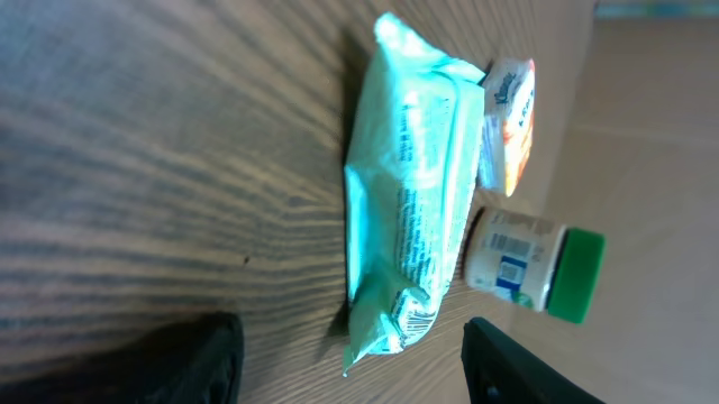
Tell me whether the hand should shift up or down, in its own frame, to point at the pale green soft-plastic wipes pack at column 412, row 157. up
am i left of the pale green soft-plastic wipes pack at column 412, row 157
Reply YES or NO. YES
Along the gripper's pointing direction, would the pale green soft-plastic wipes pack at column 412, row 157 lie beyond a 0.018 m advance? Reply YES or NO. YES
